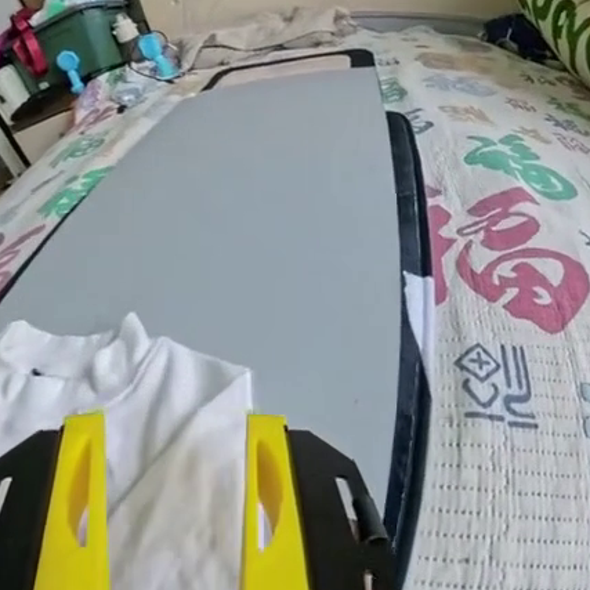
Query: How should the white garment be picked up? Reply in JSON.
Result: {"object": "white garment", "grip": "pinch a fold of the fabric", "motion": "lift slowly", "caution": "avoid snagging the cloth"}
Query: What's the extra depth of the spot at [434, 123] beyond the spot at [462, 281]?
Result: Roughly 292 millimetres.
Query: At what distance from the camera does the grey board at [261, 207] appear?
Result: Roughly 475 millimetres.
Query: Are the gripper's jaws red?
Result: No, they're yellow and black.
Query: Measure how far the grey board at [261, 207] and the spot at [462, 281] are from each other.
Result: Roughly 237 millimetres.
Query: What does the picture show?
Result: A yellow and black gripper is over a white garment on a flat grey board, which lies on a cover printed with colourful characters.
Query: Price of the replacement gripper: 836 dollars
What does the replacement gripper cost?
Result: The replacement gripper costs 836 dollars.
